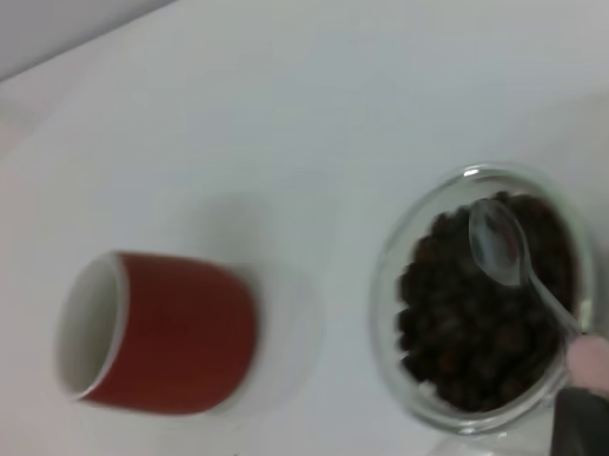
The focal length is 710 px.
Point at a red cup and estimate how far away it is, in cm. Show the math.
Location: (158, 331)
Opposite edges: (60, 319), (253, 347)
Span in the image = sqrt((253 - 60)**2 + (347 - 319)**2) = 195 px
Actual span ~ 11.2 cm
Distance = focal length * actual span / span in the image = 710 * 11.2 / 195 = 40.8 cm
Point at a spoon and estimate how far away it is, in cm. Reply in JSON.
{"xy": [501, 255], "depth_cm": 24.2}
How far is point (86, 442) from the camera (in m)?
0.542
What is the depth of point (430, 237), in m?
0.265
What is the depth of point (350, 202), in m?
0.396
